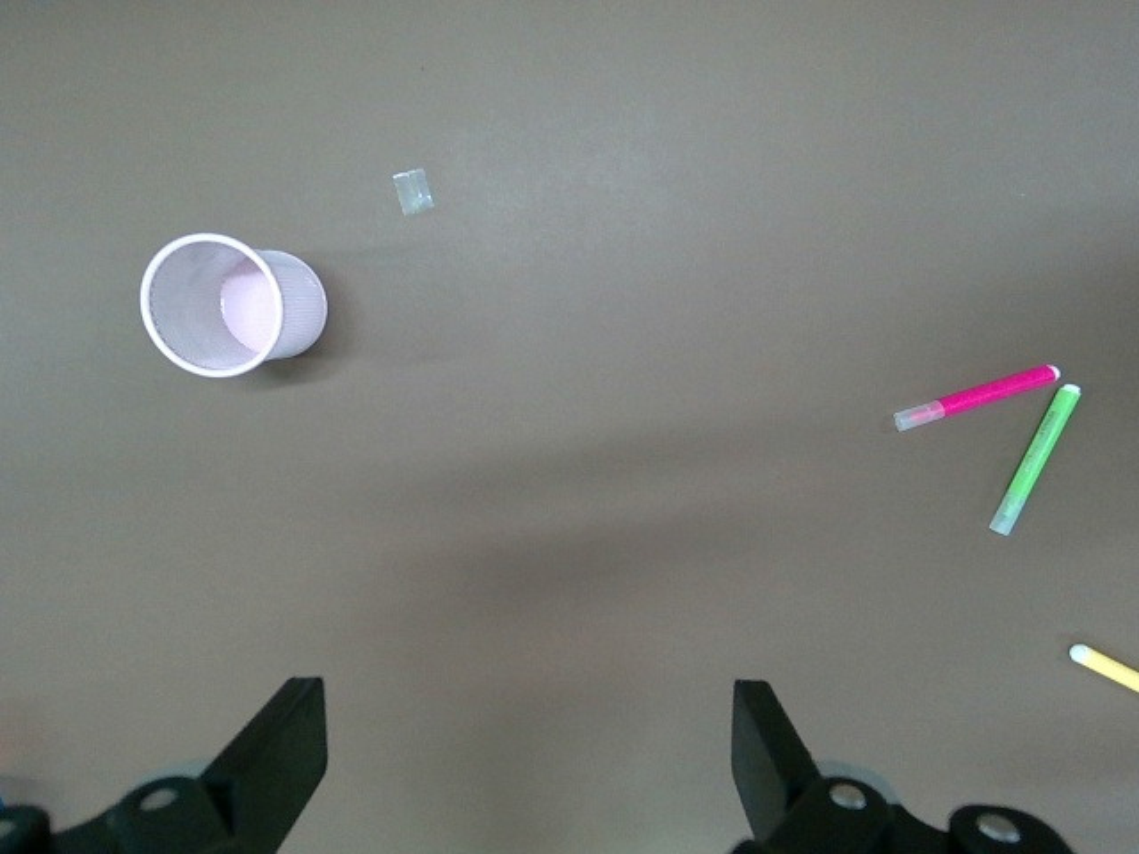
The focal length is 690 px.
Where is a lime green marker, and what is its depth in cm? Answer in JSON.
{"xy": [1065, 399], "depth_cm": 54.8}
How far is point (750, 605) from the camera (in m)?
0.584
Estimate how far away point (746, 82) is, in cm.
50.6
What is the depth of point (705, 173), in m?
0.518
